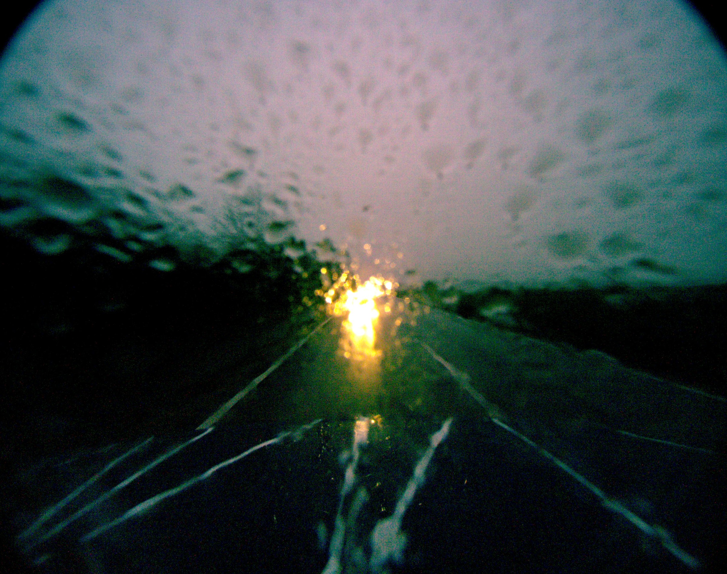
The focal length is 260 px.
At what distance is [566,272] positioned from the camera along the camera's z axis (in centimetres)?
214

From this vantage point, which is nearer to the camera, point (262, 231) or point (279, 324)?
point (279, 324)

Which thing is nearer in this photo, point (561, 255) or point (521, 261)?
point (521, 261)

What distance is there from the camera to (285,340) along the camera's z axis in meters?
9.03

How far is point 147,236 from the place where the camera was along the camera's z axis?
34.6ft

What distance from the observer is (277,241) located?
2698cm

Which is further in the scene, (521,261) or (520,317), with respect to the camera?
(520,317)

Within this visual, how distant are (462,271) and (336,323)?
1021 cm

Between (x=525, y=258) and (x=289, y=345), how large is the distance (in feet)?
23.8

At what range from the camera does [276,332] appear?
36.5 ft

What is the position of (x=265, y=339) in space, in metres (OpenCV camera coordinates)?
(-3.73, 1.87, 9.62)

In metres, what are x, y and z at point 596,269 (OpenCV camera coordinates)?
(1.87, -0.16, 2.06)

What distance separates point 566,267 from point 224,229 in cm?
2736

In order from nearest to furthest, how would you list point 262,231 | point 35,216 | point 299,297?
1. point 35,216
2. point 262,231
3. point 299,297

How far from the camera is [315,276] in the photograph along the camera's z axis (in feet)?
105

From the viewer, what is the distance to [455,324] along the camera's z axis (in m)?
11.1

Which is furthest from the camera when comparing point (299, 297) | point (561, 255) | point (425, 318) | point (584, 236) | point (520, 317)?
point (299, 297)

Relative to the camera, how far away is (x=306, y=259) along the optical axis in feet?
103

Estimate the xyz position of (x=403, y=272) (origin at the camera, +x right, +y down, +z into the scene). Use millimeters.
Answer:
(377, -169, 2477)

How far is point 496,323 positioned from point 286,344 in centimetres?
925

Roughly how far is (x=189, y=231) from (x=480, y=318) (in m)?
13.8

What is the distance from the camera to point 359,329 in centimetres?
1018

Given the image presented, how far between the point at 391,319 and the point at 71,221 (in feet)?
39.6
